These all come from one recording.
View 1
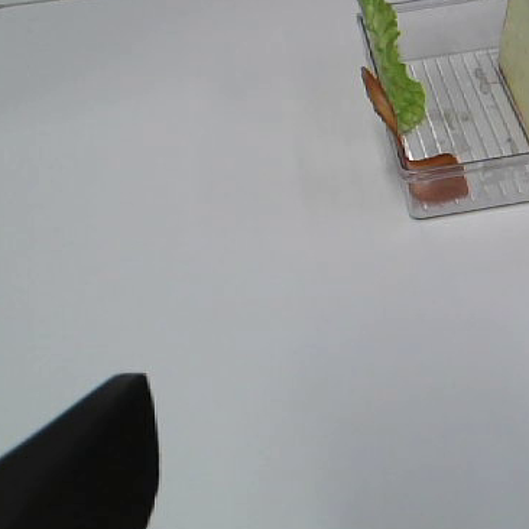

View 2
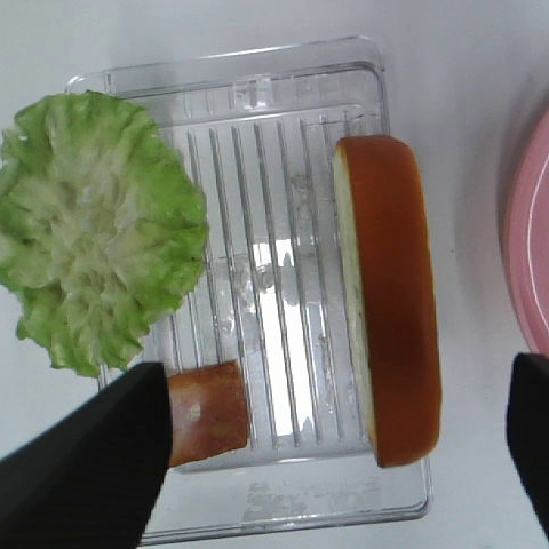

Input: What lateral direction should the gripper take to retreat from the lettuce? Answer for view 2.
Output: right
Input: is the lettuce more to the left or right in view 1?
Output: right
